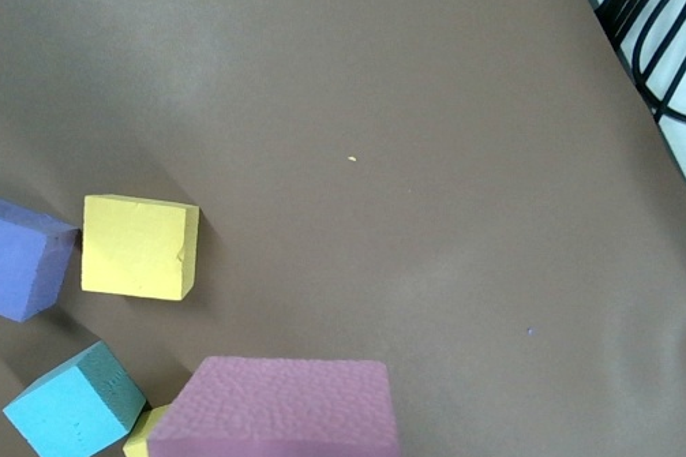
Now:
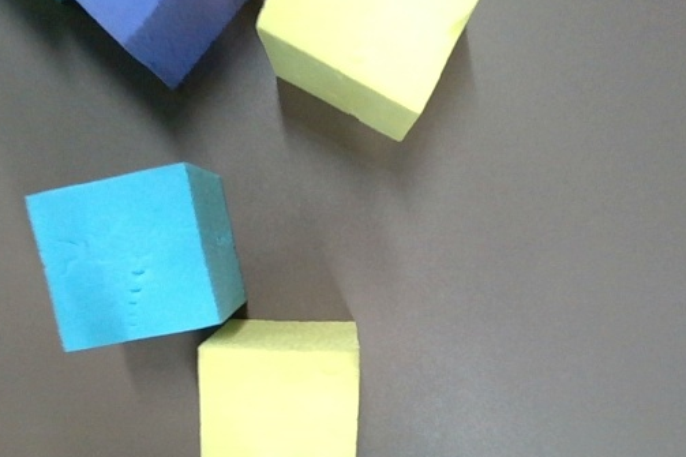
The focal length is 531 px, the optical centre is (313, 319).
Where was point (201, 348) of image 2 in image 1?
[124, 449]
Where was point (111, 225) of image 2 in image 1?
[52, 407]
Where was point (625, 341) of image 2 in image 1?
[366, 342]
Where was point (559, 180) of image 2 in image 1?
[291, 272]
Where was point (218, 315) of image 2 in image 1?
[126, 428]
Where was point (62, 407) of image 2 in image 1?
out of view
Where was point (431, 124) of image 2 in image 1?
[207, 269]
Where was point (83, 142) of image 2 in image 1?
[17, 349]
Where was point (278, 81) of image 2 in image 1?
hidden
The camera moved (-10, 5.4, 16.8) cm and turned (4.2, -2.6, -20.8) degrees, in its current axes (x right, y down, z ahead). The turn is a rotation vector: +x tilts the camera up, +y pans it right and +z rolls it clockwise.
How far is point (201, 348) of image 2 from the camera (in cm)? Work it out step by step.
Same point in image 1: (124, 449)
Lens distortion: small
Corrected for the turn = (124, 449) rotated by (-4.2, 2.6, 20.8) degrees = (107, 416)
Parallax in x = 107 - 201 = -94 px
Pixels from centre = 107 - 313 = -206 px
Depth = (focal length · move right - pixels from centre · move ahead) / parallax = (531 · (-10) - (-206) · 16.8) / (-94) = (-5310 - (-3460.8)) / (-94) = -1849.2 / (-94) = 19.7 cm
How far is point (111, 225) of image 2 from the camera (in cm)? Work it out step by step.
Same point in image 1: (52, 407)
Lens distortion: small
Corrected for the turn = (52, 407) rotated by (-4.2, 2.6, 20.8) degrees = (58, 351)
Parallax in y = 351 - 225 = 126 px
Pixels from centre = 351 - 319 = 32 px
Depth = (focal length · move down - pixels from centre · move ahead) / parallax = (531 · 5.4 - 32 · 16.8) / 126 = (2867.4 - 537.6) / 126 = 2329.8 / 126 = 18.5 cm
